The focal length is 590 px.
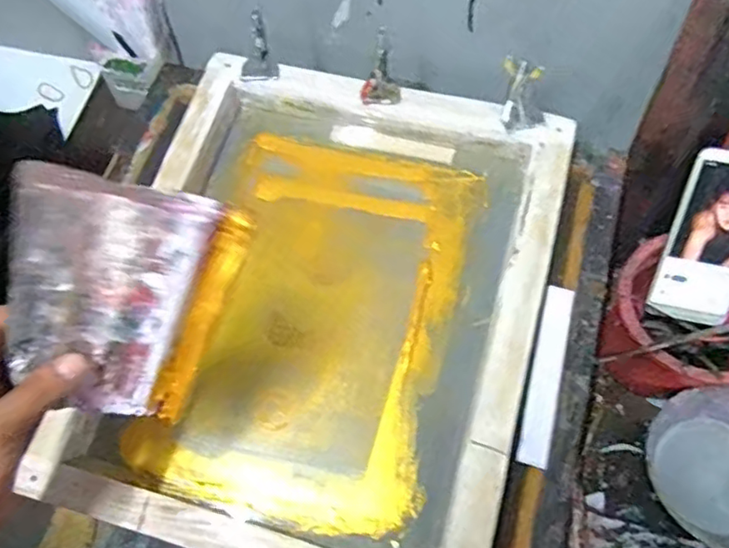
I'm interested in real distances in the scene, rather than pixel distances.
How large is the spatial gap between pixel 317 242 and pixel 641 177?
35.6cm

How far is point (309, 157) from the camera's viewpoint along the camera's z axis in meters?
0.614

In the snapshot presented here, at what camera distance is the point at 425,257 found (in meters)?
0.558

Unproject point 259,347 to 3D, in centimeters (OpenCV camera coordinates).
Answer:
(-9.4, 6.6, 51.1)

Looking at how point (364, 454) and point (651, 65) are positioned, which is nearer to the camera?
point (364, 454)

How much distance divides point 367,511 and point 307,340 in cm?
15.5

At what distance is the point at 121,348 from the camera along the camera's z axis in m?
0.337

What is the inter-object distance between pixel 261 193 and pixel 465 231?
201mm

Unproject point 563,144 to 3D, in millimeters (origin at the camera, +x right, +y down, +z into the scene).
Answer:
(178, -114, 573)

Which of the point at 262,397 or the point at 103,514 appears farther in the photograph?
the point at 262,397

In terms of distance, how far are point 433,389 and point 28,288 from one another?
12.81 inches

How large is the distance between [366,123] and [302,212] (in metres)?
0.113

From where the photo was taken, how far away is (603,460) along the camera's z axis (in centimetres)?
61.9

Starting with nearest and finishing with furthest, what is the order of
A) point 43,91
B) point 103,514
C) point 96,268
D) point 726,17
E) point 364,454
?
point 96,268 → point 103,514 → point 364,454 → point 726,17 → point 43,91

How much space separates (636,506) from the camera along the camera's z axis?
602mm

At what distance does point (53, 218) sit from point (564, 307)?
422 millimetres

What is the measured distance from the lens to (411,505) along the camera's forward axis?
17.87 inches

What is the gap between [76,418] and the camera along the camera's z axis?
0.447 meters

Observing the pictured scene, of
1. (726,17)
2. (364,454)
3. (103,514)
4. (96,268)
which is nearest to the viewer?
(96,268)

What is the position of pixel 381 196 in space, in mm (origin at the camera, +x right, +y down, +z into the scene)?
(14, -73, 592)

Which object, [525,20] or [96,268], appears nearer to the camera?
[96,268]

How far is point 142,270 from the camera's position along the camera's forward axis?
0.307m

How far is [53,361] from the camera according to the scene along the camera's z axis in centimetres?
32.6
